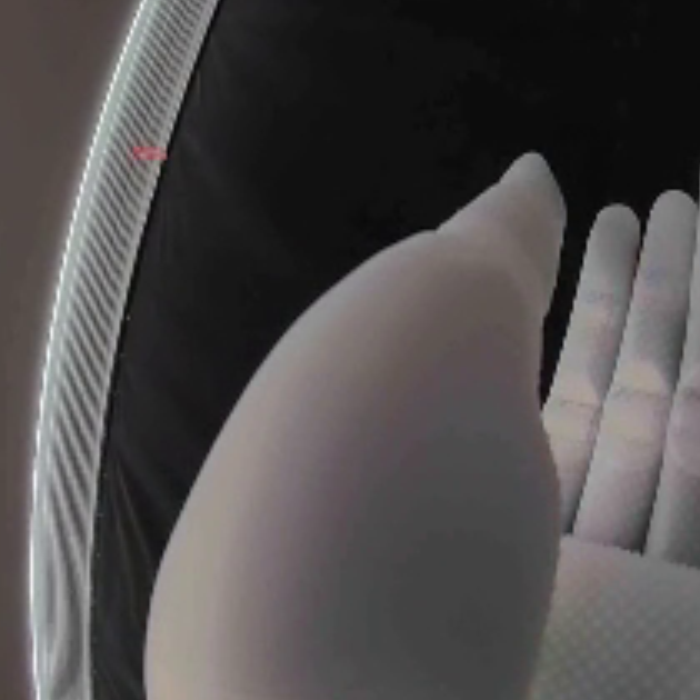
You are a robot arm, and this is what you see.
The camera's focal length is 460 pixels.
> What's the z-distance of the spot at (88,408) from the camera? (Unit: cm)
132.0
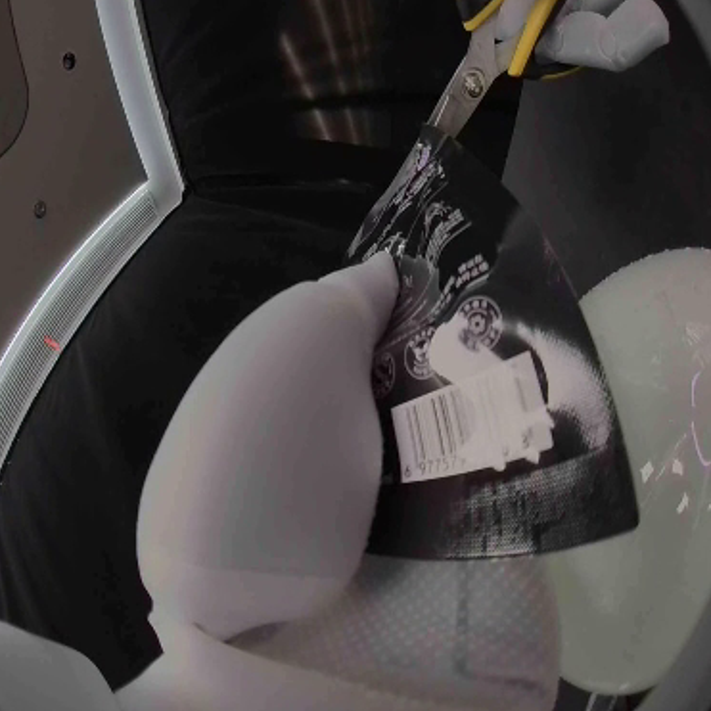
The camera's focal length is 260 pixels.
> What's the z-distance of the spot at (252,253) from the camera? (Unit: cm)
91.0
